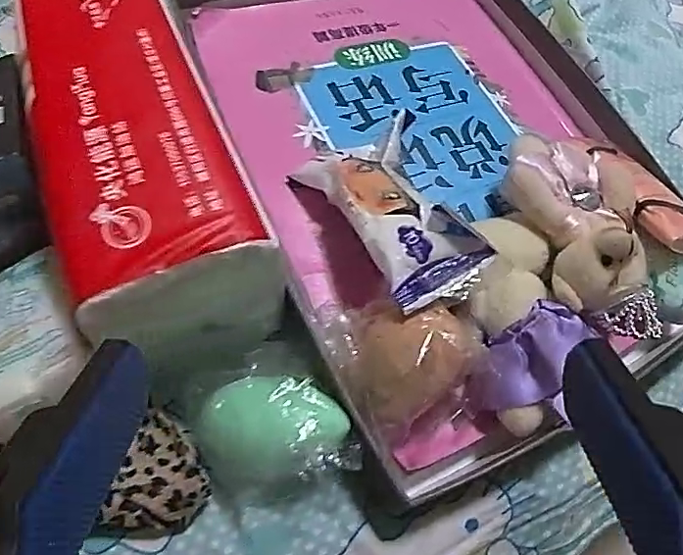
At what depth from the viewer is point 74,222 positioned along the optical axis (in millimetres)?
191

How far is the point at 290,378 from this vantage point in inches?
9.21

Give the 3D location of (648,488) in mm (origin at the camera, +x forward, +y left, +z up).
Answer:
(81, -46, -34)

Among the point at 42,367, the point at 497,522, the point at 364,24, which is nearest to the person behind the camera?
the point at 42,367

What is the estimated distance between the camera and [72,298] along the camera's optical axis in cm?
18.4

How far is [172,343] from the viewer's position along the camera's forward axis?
0.734ft

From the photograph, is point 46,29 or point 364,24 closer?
point 46,29

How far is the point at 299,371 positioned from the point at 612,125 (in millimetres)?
248

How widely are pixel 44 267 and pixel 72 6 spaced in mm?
120

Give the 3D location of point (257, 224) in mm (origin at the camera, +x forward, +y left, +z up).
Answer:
(203, 29, 18)

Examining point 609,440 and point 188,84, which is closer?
point 609,440

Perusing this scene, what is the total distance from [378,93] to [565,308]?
173 millimetres

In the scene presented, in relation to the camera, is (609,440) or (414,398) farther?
(414,398)

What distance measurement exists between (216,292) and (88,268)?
47 mm

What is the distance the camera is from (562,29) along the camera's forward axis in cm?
39.1

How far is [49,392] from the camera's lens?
0.644 ft

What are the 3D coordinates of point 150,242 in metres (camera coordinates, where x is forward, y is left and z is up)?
(0.191, 0.063, 0.010)

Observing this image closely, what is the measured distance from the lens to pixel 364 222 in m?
0.255

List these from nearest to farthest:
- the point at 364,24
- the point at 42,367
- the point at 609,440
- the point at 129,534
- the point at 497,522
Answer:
the point at 609,440 < the point at 42,367 < the point at 129,534 < the point at 497,522 < the point at 364,24

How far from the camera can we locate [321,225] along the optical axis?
298 mm

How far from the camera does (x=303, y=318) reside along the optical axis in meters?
0.243

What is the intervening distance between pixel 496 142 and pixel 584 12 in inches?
7.18

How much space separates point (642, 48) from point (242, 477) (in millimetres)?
424
